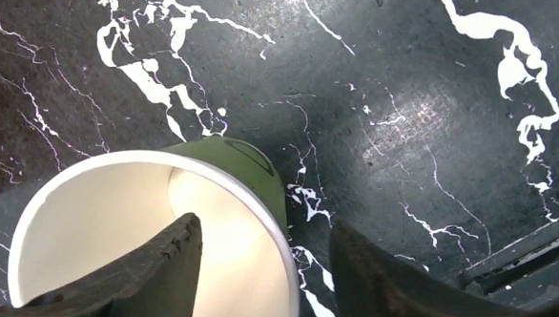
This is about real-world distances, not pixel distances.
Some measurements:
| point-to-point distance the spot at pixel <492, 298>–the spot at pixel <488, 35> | 0.140 m |
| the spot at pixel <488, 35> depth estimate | 0.196 m |
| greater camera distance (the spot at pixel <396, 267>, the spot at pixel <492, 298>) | the spot at pixel <492, 298> |
